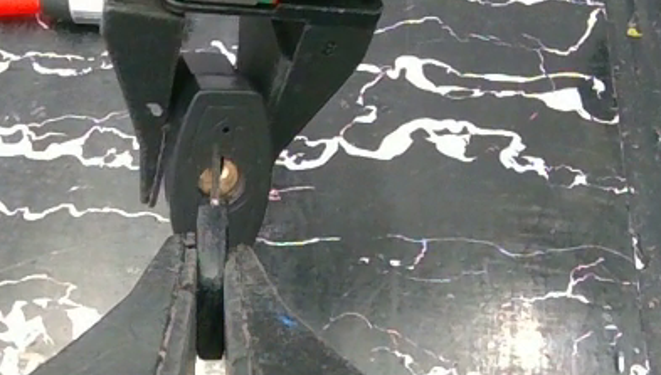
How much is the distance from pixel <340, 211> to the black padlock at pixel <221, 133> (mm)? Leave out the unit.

157

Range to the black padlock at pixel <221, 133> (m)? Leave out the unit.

0.201

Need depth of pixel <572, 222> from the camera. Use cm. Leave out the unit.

35.1

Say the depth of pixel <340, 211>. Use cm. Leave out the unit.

35.3

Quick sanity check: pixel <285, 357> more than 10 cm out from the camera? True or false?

false

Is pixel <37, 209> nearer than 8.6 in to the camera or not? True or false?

false

